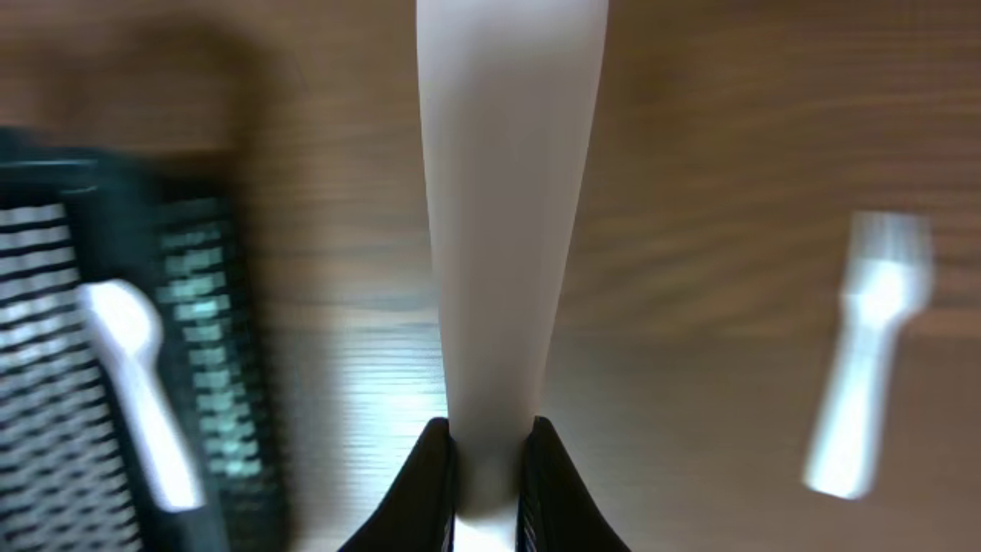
If this photo were rotated 90 degrees counterclockwise, would the white handle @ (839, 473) end up nearer the bottom or top?
[A] bottom
[B] top
B
Left or right: which direction should I push the white handle to widen its gap from the photo's centre line?
[A] right
[B] left
A
